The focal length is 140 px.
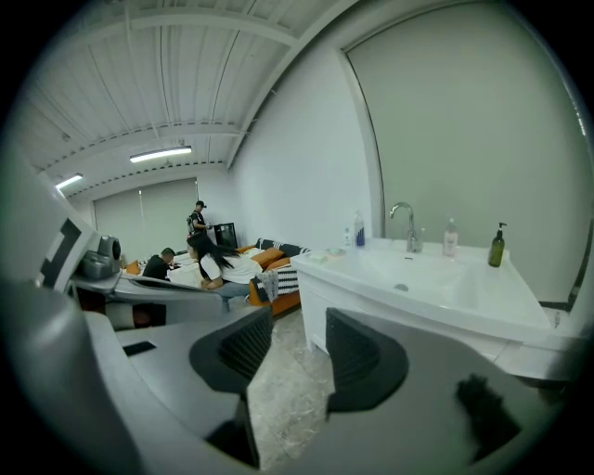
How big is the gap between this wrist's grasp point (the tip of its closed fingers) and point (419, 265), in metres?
0.643

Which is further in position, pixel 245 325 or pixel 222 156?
pixel 222 156

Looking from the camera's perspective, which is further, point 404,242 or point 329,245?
point 329,245

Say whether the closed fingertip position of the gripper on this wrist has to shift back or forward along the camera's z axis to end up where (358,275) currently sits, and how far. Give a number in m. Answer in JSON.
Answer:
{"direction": "forward", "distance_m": 0.383}

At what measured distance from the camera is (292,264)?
30.38 inches

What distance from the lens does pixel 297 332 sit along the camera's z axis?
113.9 cm

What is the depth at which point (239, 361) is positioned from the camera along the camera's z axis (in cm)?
6.3

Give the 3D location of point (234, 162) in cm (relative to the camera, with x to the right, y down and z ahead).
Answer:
(-175.2, -202.6, 330.6)

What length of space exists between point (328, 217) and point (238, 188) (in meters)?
3.057

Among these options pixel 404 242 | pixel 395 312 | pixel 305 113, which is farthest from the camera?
pixel 305 113

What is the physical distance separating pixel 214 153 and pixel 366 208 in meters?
3.855

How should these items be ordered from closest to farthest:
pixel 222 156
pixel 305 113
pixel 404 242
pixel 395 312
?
pixel 395 312 < pixel 404 242 < pixel 305 113 < pixel 222 156

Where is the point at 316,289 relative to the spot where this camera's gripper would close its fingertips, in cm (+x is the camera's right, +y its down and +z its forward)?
(9.2, 21.7, 59.2)

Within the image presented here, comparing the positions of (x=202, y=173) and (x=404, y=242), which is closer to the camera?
(x=404, y=242)

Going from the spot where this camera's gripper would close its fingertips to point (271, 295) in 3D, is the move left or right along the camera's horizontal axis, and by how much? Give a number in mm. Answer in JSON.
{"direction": "left", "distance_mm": 230}

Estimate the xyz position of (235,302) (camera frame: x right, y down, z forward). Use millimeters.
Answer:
(-791, 800, 1548)

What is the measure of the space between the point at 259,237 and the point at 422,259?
2.536m

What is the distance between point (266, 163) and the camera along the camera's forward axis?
6.152 ft

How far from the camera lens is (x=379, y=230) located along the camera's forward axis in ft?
3.039

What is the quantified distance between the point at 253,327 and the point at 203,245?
1.237m

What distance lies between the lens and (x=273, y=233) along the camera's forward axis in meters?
2.119

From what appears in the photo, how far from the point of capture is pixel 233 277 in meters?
1.152

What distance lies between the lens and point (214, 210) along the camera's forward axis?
3.472m

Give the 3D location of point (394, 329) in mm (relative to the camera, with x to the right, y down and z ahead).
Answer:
(55, 53, 63)

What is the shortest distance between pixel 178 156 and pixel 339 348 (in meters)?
4.302

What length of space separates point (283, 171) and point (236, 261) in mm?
1144

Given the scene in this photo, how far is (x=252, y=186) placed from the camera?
2.475m
